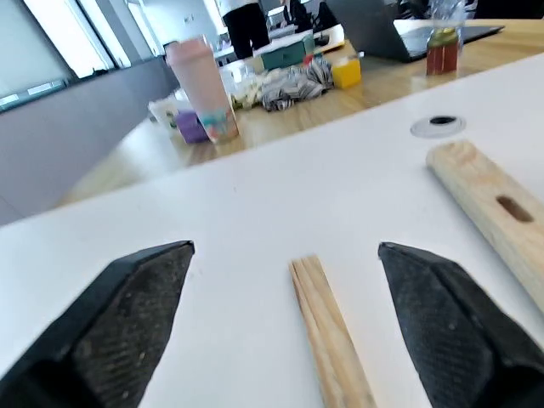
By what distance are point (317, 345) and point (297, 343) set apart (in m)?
0.02

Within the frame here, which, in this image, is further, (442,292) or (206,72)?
(206,72)

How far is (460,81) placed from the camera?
14.83 inches

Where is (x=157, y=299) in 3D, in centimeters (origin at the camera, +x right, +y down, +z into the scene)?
(-3.5, 2.2, 7.3)

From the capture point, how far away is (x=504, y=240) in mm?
160

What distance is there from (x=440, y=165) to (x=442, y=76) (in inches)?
12.50

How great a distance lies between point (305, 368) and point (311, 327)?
2.2 centimetres

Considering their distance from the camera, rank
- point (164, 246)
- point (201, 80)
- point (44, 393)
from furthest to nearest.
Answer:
point (201, 80)
point (164, 246)
point (44, 393)

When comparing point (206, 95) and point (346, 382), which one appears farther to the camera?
point (206, 95)

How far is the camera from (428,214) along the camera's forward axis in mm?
206

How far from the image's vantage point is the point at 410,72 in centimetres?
49.7

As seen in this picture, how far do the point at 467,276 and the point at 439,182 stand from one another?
0.20 meters

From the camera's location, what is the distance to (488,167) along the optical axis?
206 mm

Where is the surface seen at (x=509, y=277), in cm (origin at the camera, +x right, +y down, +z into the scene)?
(13.7, 3.2, 15.2)

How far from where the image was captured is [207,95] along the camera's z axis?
475 mm

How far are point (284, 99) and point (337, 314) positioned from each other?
532 mm

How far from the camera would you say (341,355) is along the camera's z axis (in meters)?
0.14

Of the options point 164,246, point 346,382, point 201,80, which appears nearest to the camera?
point 164,246

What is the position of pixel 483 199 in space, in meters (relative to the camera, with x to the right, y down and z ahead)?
(0.146, -0.017, 0.184)

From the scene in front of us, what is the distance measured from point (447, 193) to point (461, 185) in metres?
0.02

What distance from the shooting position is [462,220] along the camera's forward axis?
193 millimetres

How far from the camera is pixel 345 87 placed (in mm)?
546

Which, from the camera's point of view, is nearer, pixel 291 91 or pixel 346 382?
pixel 346 382
